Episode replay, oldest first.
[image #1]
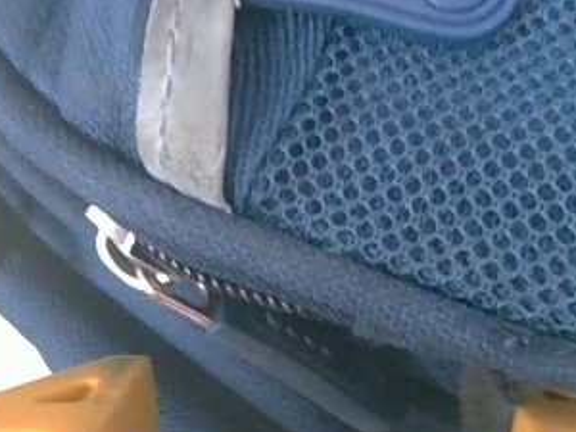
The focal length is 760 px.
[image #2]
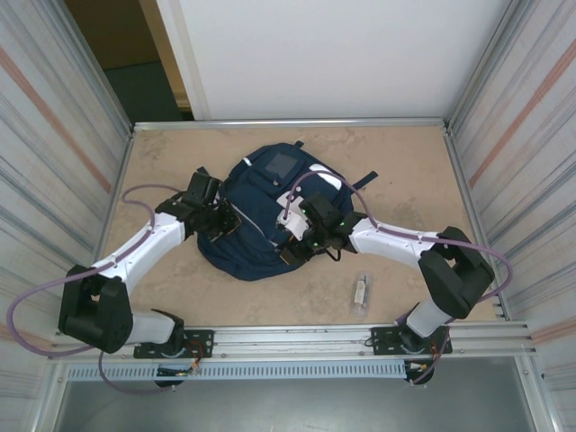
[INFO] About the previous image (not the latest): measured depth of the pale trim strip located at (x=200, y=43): 8 centimeters.
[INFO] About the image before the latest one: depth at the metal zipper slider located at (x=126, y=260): 9 centimeters.
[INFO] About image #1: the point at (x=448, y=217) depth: 8 centimeters.
